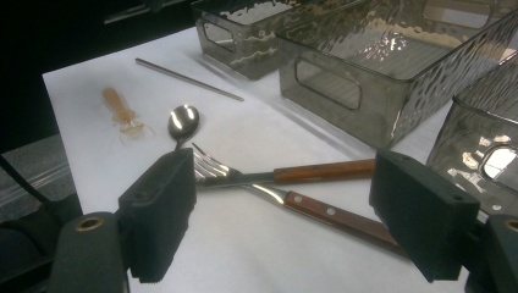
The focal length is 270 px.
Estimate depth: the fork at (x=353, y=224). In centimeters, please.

18.9 centimeters

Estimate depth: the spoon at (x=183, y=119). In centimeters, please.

30.1 centimeters

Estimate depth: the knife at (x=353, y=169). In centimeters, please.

22.5 centimeters

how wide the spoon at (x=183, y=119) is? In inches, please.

1.7 inches

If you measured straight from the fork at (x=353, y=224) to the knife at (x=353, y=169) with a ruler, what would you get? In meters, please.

0.053 meters

